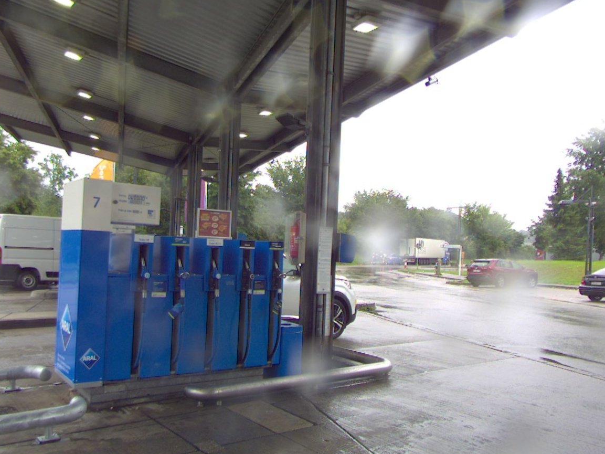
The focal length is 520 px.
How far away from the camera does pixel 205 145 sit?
20.3 m

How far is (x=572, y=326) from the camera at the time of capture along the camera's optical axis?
11737 mm

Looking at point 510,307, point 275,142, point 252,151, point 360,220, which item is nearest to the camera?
point 510,307

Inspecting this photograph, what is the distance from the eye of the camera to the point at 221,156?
12035 mm

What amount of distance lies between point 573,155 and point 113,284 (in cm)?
5979

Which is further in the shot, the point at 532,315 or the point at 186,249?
the point at 532,315

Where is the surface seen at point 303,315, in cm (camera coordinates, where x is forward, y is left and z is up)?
(645, 1, -106)

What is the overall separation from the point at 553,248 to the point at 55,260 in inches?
2004

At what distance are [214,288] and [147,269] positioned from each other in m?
0.72

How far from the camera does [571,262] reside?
41.7 meters

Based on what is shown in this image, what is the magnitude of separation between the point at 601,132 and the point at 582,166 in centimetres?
340

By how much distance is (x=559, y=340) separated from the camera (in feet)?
30.8

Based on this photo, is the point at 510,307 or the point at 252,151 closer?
the point at 510,307

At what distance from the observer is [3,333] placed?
303 inches

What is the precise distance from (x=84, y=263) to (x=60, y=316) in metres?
0.56

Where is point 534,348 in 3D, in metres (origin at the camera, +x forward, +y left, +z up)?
(8.79, -3.66, -1.87)

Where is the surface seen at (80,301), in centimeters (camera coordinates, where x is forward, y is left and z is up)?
(432, 196, -63)

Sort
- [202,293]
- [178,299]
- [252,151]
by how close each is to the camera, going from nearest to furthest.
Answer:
[178,299] < [202,293] < [252,151]

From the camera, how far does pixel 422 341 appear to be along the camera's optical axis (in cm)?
862

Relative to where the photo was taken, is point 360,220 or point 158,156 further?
point 360,220

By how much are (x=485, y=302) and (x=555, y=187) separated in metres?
37.9

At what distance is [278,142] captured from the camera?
20.0 m

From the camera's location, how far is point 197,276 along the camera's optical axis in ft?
16.8
